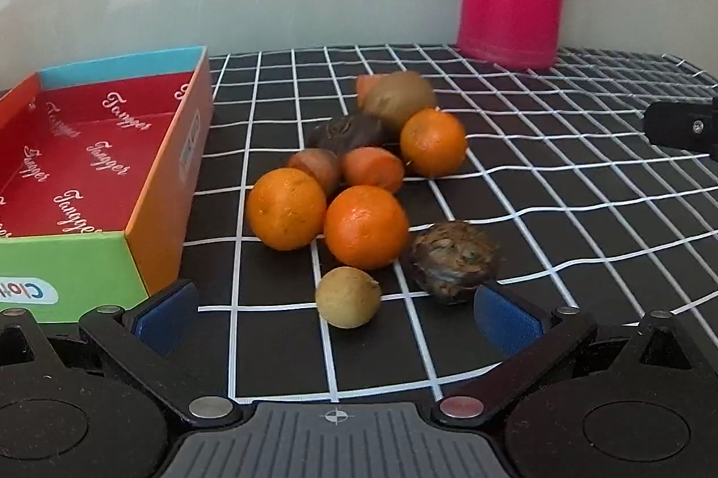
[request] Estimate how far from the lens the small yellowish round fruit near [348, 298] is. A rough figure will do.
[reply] From the viewpoint of this photo, the small yellowish round fruit near [348, 298] is 16cm away.
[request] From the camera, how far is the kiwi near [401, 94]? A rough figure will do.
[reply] The camera depth at the kiwi near [401, 94] is 28cm.
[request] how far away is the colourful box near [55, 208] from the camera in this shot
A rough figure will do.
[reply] The colourful box near [55, 208] is at a depth of 24cm.
